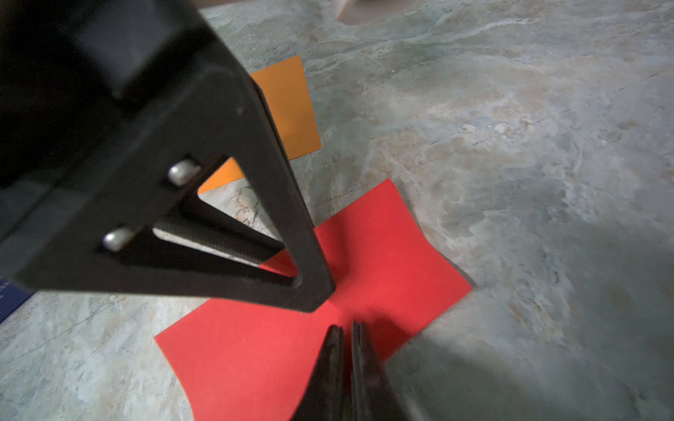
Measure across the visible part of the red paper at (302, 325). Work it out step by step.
Real span ≈ 12.1 cm
Endpoints: (190, 402), (426, 241)
Apparent span = √((426 - 190)² + (402 - 241)²) = 286 px
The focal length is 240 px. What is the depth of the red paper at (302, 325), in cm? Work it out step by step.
Depth = focal length · real span / apparent span = 240 · 12.1 / 286 = 10.2 cm
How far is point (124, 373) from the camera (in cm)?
11.5
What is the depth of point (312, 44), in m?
0.216
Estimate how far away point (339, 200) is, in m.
0.130
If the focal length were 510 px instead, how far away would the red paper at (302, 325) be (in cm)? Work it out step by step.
Depth = focal length · real span / apparent span = 510 · 12.1 / 286 = 21.6 cm
